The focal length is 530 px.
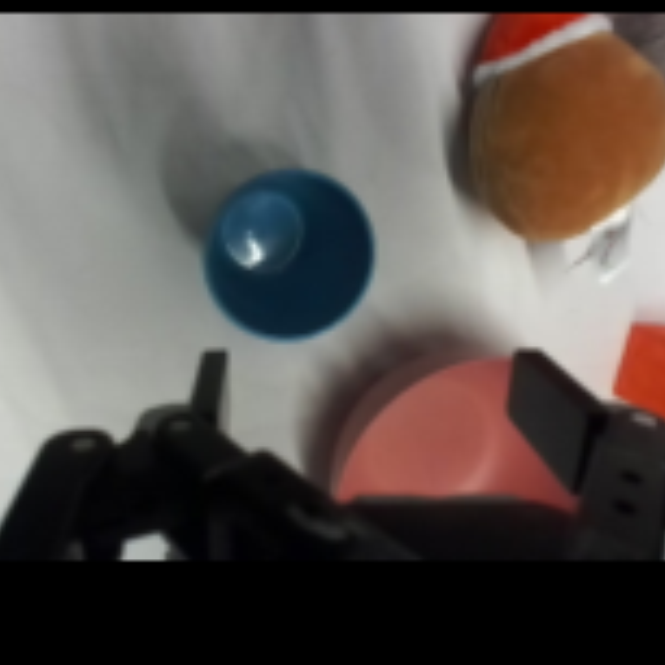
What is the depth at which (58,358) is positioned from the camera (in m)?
0.298

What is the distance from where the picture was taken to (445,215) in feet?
1.096

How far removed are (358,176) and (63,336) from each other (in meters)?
0.199

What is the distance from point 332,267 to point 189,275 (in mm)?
88

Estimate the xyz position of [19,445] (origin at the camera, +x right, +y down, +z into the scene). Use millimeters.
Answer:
(-191, 69, 309)

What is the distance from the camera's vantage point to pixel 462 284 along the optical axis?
1.159 feet

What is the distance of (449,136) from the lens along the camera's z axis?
12.53 inches

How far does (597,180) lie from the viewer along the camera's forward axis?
0.869 feet

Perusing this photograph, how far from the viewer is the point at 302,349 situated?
33.8 centimetres

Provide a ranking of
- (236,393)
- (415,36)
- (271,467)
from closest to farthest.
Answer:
(271,467) → (415,36) → (236,393)

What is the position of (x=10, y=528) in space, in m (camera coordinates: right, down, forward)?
(-0.050, 0.030, 0.079)

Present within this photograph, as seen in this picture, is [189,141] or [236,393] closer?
[189,141]

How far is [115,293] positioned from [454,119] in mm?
226

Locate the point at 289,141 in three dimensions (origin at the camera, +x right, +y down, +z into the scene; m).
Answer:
(-0.025, -0.110, 0.294)

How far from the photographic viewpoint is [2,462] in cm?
31.0

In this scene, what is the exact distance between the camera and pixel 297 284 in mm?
292

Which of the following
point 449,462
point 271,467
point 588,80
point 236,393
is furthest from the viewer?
point 449,462

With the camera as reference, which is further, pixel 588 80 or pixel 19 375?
pixel 19 375

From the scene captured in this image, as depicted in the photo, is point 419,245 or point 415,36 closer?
point 415,36

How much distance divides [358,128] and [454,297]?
0.127 m

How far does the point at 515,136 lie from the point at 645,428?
197 millimetres

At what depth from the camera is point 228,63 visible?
27.1 centimetres
